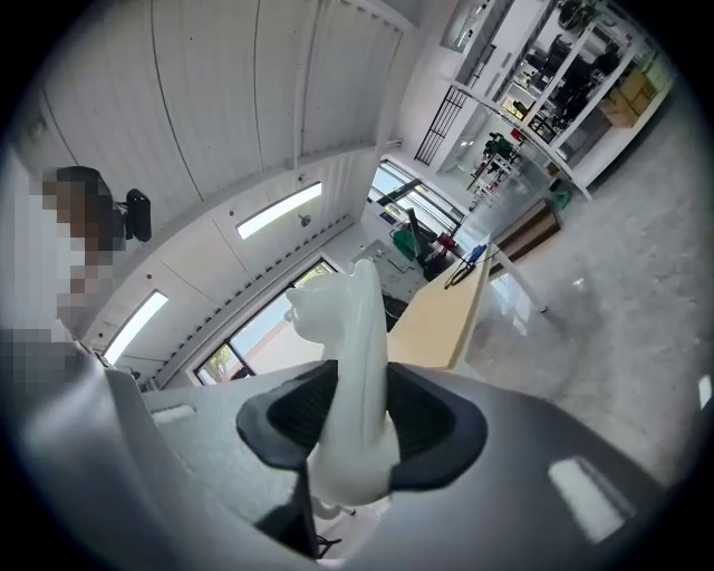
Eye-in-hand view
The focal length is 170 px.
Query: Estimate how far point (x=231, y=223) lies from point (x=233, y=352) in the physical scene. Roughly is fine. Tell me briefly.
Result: About 7 feet apart.
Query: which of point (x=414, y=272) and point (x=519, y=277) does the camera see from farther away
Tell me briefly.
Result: The more distant is point (x=414, y=272).
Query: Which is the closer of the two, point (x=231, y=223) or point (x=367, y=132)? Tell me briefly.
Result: Going with point (x=231, y=223).
